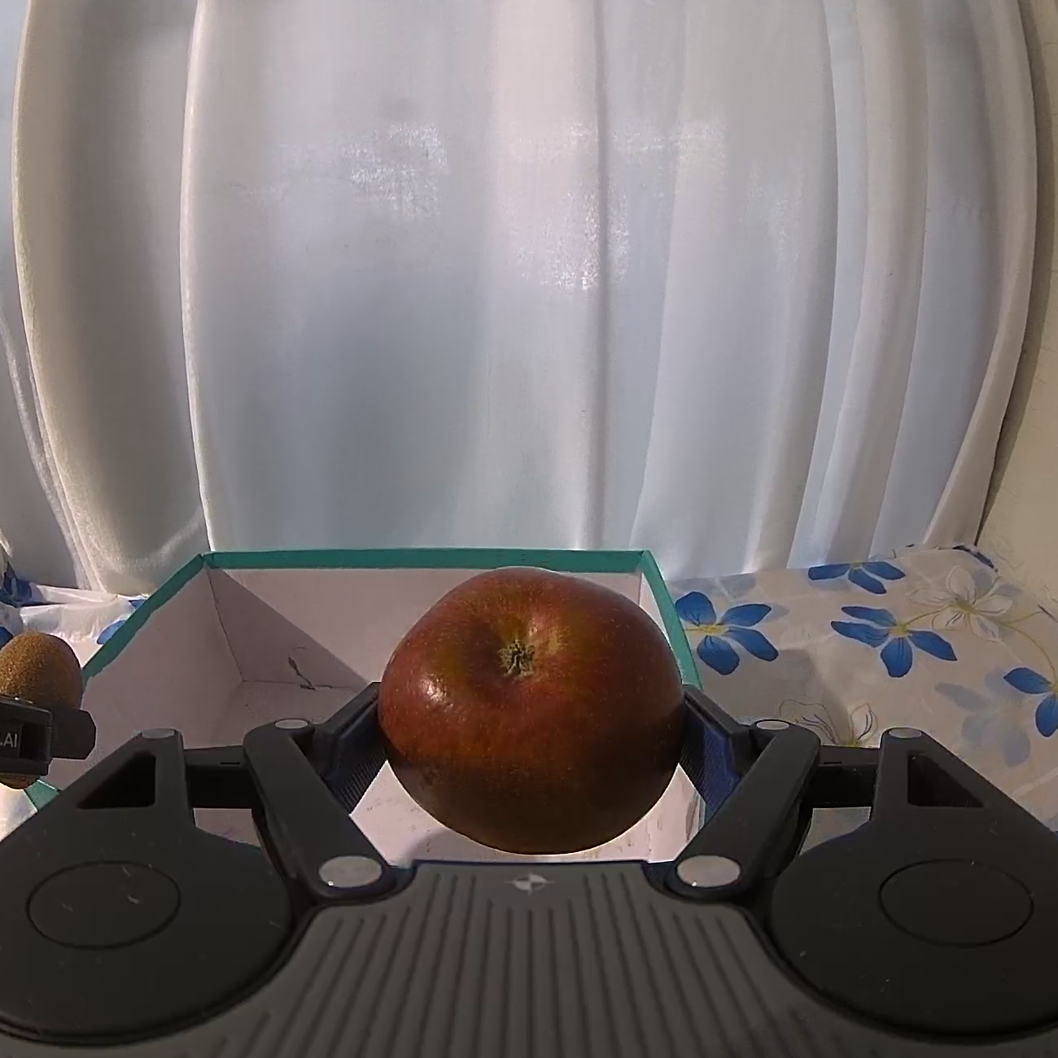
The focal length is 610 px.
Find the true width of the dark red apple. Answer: About 5.9 centimetres
